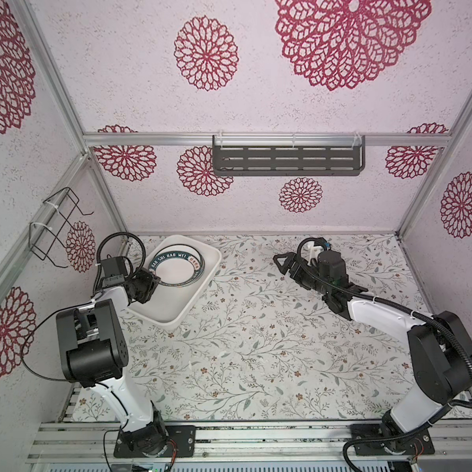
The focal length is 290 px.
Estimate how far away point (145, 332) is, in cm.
95.9
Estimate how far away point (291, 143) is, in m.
0.952
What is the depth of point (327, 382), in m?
0.858
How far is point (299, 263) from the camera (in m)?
0.798
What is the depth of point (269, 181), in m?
1.108
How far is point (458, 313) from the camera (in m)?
0.962
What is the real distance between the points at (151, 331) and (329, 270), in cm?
61.1
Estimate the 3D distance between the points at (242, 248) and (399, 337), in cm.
74.6
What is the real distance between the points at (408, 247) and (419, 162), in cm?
37.6
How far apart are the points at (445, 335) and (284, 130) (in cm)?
74.3
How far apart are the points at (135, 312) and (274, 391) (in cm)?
48.7
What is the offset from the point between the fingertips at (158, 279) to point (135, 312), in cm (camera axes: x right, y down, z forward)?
-4.7, 10.1, -7.5
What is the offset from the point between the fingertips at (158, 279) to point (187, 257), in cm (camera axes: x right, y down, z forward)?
7.7, -7.3, 9.2
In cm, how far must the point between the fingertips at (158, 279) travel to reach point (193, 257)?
15.6
